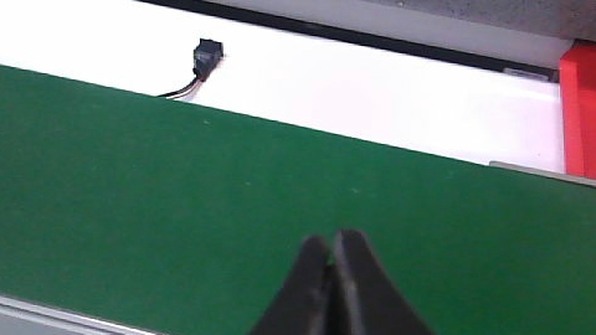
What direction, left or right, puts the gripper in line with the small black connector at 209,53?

Left, I think.

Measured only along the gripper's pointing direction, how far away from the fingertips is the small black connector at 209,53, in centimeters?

40.4 cm from the fingertips.

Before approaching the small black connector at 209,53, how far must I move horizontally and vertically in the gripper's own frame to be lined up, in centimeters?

Go 10.6 cm left and 6.2 cm down.

